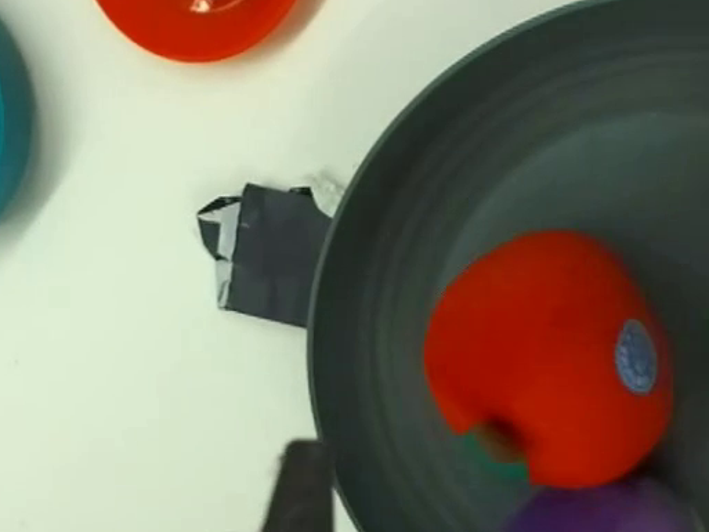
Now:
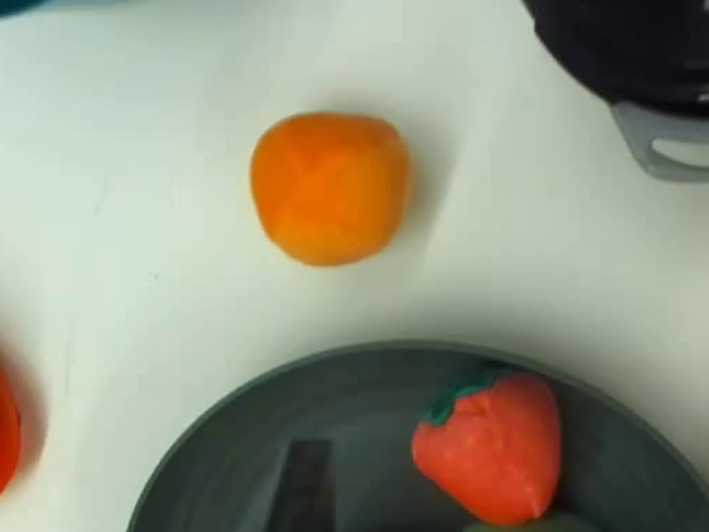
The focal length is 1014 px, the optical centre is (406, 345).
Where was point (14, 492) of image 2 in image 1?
[255, 59]
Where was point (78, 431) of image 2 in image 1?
[358, 14]
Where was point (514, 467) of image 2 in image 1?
out of view
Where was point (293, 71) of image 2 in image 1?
out of view
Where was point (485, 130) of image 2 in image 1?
out of view
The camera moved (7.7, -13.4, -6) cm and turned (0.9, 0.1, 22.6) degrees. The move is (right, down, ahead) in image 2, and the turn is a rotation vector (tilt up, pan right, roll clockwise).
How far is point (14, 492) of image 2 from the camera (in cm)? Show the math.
In image 1: (255, 59)
Lens distortion: small
Corrected for the turn = (255, 59) rotated by (-0.9, -0.1, -22.6) degrees = (159, 156)
Shift in y = 156 − 492 = -336 px
Pixels from centre = 156 − 345 = -189 px
Depth = (focal length × move down − pixels from centre × move ahead) ÷ shift = (1014 × (-13.4) − (-189) × (-6)) ÷ (-336) = (-13587.6 − 1134) ÷ (-336) = -14721.6 ÷ (-336) = 43.8 cm
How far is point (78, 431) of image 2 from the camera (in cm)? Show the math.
In image 1: (358, 14)
Lens distortion: small
Corrected for the turn = (358, 14) rotated by (-0.9, -0.1, -22.6) degrees = (237, 75)
Shift in y = 75 − 431 = -356 px
Pixels from centre = 75 − 345 = -270 px
Depth = (focal length × move down − pixels from centre × move ahead) ÷ shift = (1014 × (-13.4) − (-270) × (-6)) ÷ (-356) = (-13587.6 − 1620) ÷ (-356) = -15207.6 ÷ (-356) = 42.7 cm
